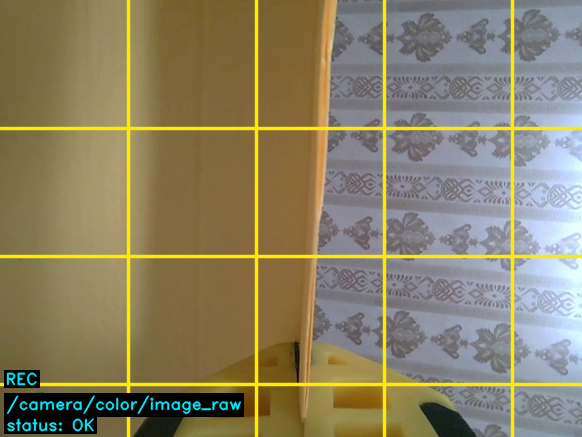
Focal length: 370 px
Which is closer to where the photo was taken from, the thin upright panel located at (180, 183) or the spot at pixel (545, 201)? The thin upright panel located at (180, 183).
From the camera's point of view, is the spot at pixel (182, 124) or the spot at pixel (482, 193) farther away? The spot at pixel (482, 193).
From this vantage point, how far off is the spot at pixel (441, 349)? 513 mm.
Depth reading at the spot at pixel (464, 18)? 505 mm.
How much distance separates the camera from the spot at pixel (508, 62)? 493 mm.
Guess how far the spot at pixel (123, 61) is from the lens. 135 mm.
